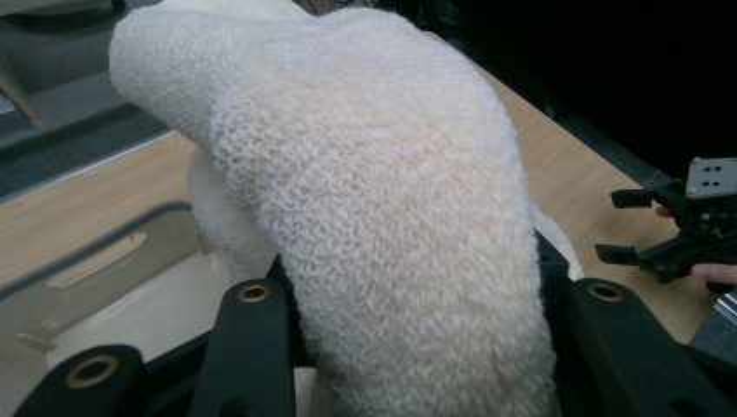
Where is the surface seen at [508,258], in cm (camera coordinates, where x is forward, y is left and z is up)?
(7.0, -2.6, -0.9)

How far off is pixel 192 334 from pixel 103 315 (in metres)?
0.091

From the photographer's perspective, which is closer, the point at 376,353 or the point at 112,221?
the point at 376,353

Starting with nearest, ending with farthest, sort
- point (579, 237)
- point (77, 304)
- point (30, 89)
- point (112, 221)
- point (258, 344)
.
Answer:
point (258, 344) < point (77, 304) < point (112, 221) < point (579, 237) < point (30, 89)

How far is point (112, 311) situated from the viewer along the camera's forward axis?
1.228ft

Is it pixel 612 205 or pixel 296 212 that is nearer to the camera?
pixel 296 212

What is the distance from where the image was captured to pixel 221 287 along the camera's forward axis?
1.309ft

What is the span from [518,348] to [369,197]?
3.9cm

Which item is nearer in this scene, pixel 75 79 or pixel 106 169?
pixel 106 169

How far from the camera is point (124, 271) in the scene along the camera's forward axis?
364 millimetres

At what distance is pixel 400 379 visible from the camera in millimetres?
69

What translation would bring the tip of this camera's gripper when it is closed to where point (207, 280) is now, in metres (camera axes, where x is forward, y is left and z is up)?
(0.287, 0.181, -0.069)

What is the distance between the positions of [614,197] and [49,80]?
178.4 cm

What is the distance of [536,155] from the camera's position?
1.803 ft

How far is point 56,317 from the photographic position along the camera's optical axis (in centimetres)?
34.2

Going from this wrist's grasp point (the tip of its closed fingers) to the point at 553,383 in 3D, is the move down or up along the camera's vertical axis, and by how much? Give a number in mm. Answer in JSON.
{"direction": "down", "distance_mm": 26}

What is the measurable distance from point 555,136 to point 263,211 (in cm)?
59.7

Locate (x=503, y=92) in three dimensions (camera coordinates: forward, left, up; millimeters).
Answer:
(619, -221, 191)

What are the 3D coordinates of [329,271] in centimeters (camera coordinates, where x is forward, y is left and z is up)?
(7.1, 0.7, -1.2)

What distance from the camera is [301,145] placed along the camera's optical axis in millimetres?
73

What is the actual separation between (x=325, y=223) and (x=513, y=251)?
36 mm

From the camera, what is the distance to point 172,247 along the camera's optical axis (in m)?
0.385

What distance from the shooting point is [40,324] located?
1.091 ft

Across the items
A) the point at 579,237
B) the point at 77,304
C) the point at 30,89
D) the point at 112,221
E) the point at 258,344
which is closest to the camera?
the point at 258,344

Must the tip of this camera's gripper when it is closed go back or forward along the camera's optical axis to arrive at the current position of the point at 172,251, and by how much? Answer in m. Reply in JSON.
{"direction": "forward", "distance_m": 0.276}

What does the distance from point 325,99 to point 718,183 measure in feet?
1.387

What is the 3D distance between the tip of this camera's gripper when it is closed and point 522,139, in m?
0.514
